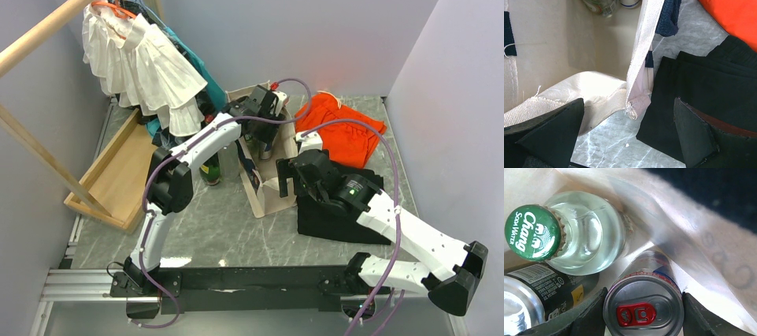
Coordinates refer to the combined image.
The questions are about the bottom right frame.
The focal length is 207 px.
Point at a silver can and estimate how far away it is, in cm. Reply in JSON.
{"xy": [643, 314], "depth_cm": 12.6}
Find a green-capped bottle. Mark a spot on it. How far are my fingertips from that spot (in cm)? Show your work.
Where the fingertips would meet: at (646, 295), depth ~ 14.9 cm
Green-capped bottle: at (533, 231), depth ~ 9.5 cm
Forward = object depth - fingertip depth = 9.5 - 14.9 = -5.4 cm
Right of the fingertips ~ -5.0 cm
Down from the fingertips ~ -3.6 cm
Distance = sqrt(forward**2 + right**2 + down**2) = sqrt((-5.4)**2 + (-5.0)**2 + (-3.6)**2) = 8.2 cm
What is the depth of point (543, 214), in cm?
9.4
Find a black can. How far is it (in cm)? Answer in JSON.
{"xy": [518, 301], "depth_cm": 12.2}
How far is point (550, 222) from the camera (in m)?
0.095
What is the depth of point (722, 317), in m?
0.277
